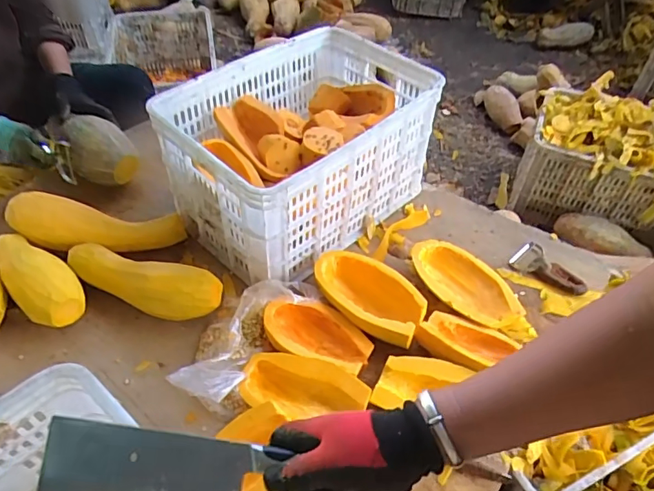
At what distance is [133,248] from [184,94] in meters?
0.36

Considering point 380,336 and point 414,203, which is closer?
point 380,336

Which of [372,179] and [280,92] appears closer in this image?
[372,179]

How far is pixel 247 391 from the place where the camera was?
2.929ft

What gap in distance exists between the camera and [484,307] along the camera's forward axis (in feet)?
3.49

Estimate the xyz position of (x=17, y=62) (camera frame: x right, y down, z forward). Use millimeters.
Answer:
(-825, -484, 1395)

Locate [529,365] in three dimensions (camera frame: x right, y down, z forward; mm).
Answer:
(157, 93, 379)

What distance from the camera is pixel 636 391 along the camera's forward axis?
0.35 metres

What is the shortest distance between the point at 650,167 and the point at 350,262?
1.01 m

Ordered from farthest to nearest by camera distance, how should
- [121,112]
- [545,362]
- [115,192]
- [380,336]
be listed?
[121,112] → [115,192] → [380,336] → [545,362]

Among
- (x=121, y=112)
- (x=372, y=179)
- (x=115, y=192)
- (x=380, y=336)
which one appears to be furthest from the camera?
(x=121, y=112)

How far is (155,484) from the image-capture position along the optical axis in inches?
16.76

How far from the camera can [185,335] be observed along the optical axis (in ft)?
3.36

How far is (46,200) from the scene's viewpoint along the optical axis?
1095mm

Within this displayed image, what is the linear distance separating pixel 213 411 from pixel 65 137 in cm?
73.0

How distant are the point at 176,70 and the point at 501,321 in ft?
6.41

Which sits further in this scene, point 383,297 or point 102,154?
point 102,154

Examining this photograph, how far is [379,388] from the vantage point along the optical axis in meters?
0.89

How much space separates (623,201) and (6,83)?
1.84 m

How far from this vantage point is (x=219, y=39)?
103.16 inches

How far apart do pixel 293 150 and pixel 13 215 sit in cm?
61.2

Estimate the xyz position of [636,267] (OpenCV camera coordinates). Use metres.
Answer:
(0.924, 0.066, 1.484)

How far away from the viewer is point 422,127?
3.809ft
